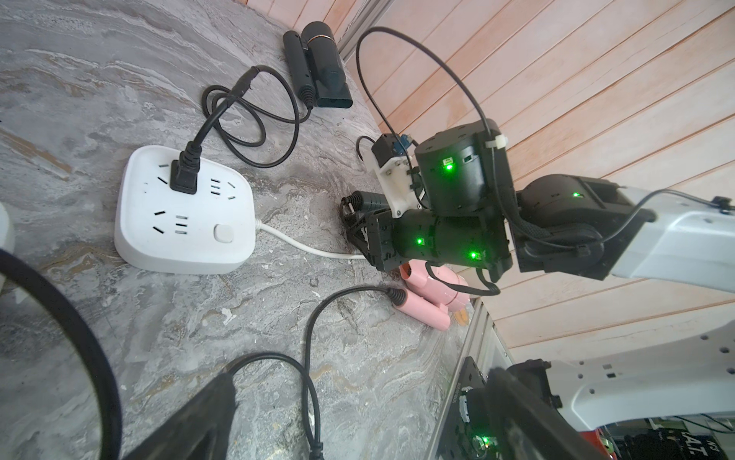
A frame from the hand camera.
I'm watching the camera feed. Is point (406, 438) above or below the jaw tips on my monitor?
In the 2D image, point (406, 438) is below the jaw tips.
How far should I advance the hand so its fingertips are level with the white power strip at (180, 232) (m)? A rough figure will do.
0.12 m from the fingertips.
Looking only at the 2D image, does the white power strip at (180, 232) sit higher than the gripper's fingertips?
Yes.
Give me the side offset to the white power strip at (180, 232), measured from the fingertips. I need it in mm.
Should be 140 mm left.
